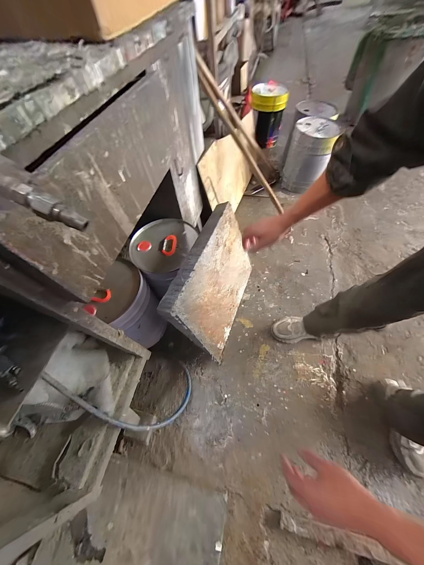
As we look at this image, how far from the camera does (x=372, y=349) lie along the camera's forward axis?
831mm

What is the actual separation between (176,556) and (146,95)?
3.711 ft

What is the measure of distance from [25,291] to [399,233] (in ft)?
5.080

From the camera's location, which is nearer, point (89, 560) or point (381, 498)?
point (89, 560)

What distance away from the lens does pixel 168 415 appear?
0.741 metres

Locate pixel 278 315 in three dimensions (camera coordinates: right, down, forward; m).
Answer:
(0.312, 0.154, 0.928)

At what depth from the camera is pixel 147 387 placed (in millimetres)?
804

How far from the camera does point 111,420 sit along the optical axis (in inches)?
21.08

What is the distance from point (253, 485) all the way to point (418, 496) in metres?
0.501

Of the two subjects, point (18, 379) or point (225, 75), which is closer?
point (18, 379)

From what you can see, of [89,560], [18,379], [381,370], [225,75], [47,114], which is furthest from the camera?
[225,75]

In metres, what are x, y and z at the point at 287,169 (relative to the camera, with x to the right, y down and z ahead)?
(0.466, -0.700, 1.233)

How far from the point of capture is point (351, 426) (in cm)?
71.3

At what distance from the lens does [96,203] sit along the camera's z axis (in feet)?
1.065

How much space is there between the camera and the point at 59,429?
52.8 cm

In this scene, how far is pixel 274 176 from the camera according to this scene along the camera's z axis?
1.330 meters

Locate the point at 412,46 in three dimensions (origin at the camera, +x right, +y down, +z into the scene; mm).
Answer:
(1183, -1393, 1177)

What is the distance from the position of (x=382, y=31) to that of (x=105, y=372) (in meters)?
2.265

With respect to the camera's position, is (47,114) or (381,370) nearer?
(47,114)

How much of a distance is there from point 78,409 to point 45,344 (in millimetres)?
254

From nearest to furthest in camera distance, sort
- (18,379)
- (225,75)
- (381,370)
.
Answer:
1. (18,379)
2. (381,370)
3. (225,75)

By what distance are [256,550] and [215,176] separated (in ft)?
4.434

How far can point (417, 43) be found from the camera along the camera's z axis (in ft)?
3.848
